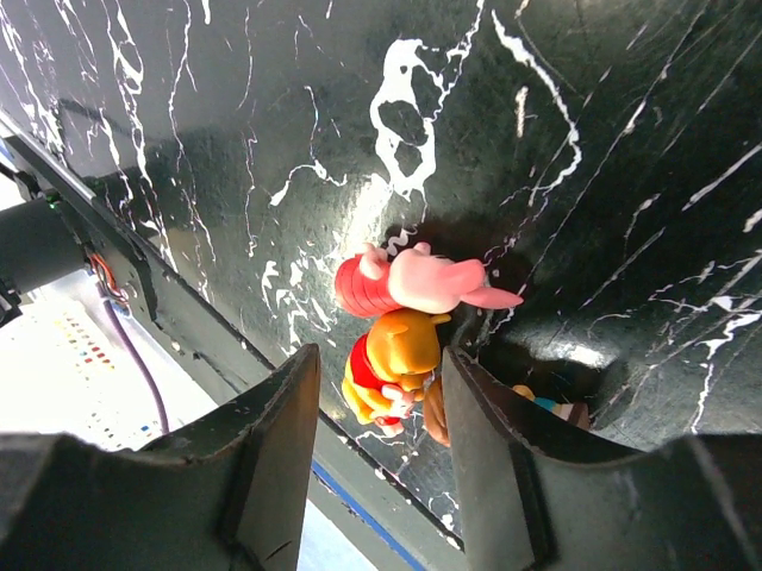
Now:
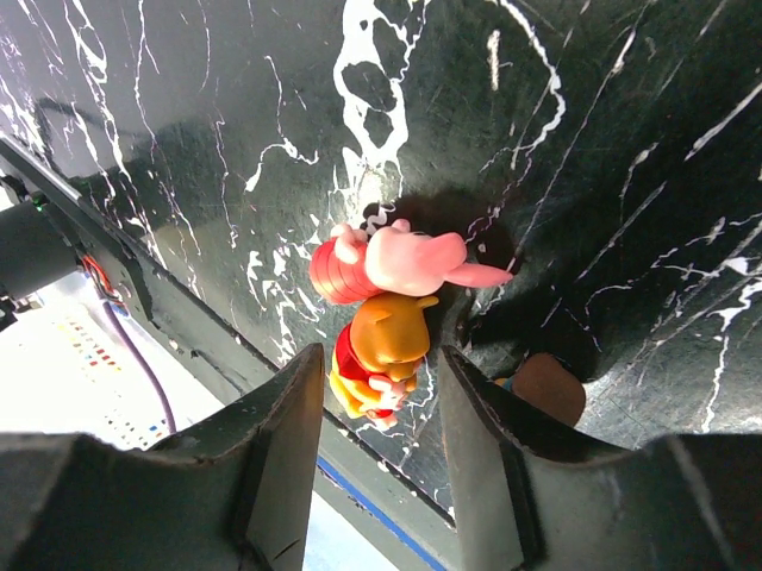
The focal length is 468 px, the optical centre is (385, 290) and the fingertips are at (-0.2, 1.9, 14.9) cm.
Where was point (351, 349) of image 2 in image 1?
[367, 358]
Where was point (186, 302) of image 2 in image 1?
[194, 305]
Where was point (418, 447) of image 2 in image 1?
[417, 456]
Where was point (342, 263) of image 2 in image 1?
[366, 279]
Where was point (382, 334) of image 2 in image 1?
[398, 347]
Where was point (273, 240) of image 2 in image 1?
[292, 252]
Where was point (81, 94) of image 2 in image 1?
[111, 102]
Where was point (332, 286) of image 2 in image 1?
[355, 299]
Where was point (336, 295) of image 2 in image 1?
[357, 308]
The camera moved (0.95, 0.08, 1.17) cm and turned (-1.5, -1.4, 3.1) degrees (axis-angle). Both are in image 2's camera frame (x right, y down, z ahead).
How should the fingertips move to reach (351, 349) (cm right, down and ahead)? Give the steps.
In image 1: (367, 358)
Lens distortion: small
With the camera's turn undone = (367, 358) rotated by (1.5, 1.4, -3.1) degrees = (382, 346)
Parallax in x = 382 - 351 = 31 px
Pixels from centre = 382 - 385 = -3 px
Depth = (focal length · move right - pixels from centre · move ahead) / parallax = (468 · 0.95 - (-3) · 1.17) / 31 = (444.6 - (-3.51)) / 31 = 448.11 / 31 = 14.5 cm
Right of the camera = (x - centre x) · depth / focal length = (351 - 385) · 14.5 / 468 = -1.1 cm
Down from the camera = (y - centre y) · depth / focal length = (349 - 290) · 14.5 / 468 = 1.8 cm
From the fingertips = (right, down, depth) - fingertips = (-1.1, 1.8, 14.5) - (-0.2, 1.9, 14.9) = (-0.9, -0.1, -0.4) cm
If I closed now, would that point be between the fingertips? yes
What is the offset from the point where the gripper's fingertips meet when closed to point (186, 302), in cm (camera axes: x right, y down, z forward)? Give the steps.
In image 1: (194, 305)
Lens distortion: small
With the camera's turn undone = (194, 305) rotated by (1.5, 1.4, -3.1) degrees = (208, 303)
Parallax in x = 208 - 186 = 22 px
Pixels from centre = 208 - 385 = -177 px
Depth = (focal length · move right - pixels from centre · move ahead) / parallax = (468 · 0.95 - (-177) · 1.17) / 22 = (444.6 - (-207.09)) / 22 = 651.69 / 22 = 29.6 cm
Right of the camera = (x - centre x) · depth / focal length = (186 - 385) · 29.6 / 468 = -12.6 cm
Down from the camera = (y - centre y) · depth / focal length = (302 - 290) · 29.6 / 468 = 0.8 cm
From the fingertips = (right, down, depth) - fingertips = (-12.6, 0.8, 29.6) - (-0.2, 1.9, 14.9) = (-12.4, -1.1, 14.7) cm
If I closed now, would that point be between the fingertips? no
